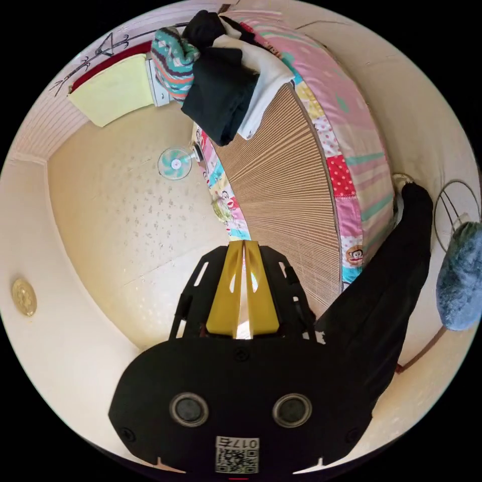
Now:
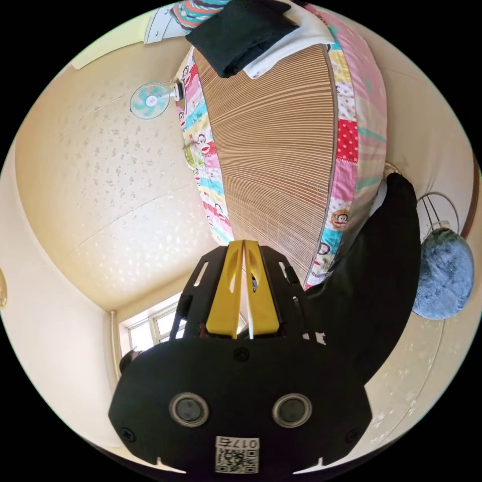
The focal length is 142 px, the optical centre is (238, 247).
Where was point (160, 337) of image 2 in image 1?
hidden
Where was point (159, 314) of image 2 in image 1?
hidden
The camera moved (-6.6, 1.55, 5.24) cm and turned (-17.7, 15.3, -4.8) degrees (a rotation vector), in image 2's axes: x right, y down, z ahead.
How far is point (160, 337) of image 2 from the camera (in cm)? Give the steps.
Same point in image 1: hidden, so can't triangulate
Depth by eye ≈ 170.4 cm
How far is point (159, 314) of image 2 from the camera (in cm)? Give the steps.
Same point in image 1: hidden, so can't triangulate
Depth by eye ≈ 199.2 cm
